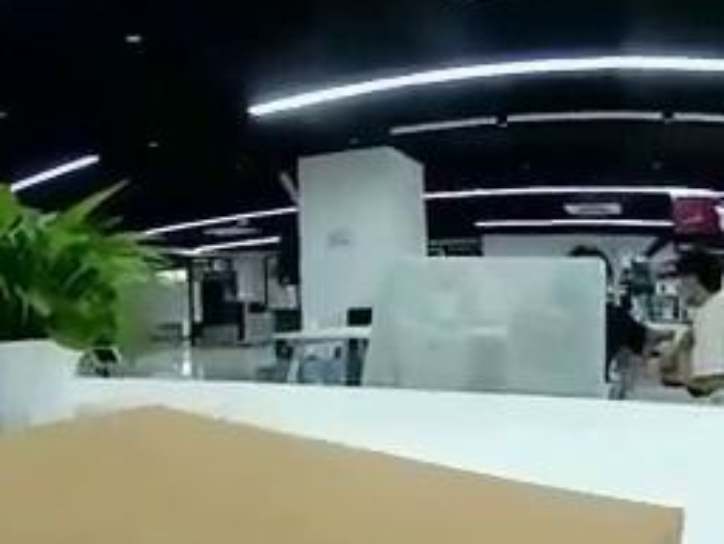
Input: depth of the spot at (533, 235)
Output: ~5.820 m
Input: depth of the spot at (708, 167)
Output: ~5.300 m
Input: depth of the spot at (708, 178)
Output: ~5.276 m
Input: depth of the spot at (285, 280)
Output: ~5.344 m
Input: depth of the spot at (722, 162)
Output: ~5.225 m
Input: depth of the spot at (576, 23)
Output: ~3.183 m
